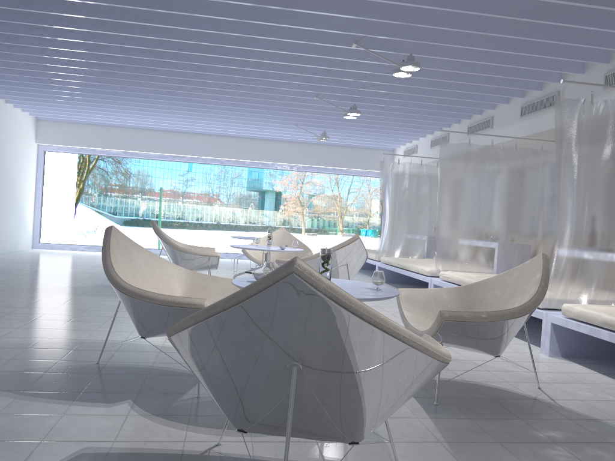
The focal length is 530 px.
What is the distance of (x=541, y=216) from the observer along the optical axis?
6189 millimetres

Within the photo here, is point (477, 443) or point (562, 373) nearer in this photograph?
point (477, 443)

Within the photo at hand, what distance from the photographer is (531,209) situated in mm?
6176

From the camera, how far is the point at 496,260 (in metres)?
6.11

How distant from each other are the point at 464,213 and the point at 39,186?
8.10m

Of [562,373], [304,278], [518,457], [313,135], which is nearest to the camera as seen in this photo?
[304,278]

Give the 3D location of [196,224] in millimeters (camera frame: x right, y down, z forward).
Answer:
(-2554, -132, 12275)

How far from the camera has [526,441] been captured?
2.19m

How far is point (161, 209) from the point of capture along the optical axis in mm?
12153

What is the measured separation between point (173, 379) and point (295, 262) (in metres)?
1.75

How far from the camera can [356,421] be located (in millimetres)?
1491

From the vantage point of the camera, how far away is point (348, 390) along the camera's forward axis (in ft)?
4.67

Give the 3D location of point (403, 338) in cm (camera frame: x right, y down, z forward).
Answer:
(25, 28, 136)

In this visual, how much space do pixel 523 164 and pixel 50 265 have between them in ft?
21.0

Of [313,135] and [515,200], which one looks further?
[313,135]

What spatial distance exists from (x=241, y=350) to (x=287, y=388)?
0.54 feet

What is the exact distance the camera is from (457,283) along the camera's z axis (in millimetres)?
5405

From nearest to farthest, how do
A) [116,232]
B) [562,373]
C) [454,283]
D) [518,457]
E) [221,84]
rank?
[518,457] < [116,232] < [562,373] < [454,283] < [221,84]

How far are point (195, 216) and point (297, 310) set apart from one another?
11288 millimetres

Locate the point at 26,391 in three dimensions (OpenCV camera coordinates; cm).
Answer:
(-127, 73, 240)

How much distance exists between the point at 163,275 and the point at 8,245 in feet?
24.1

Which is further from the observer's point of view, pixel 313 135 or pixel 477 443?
pixel 313 135

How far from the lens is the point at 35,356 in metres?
2.96
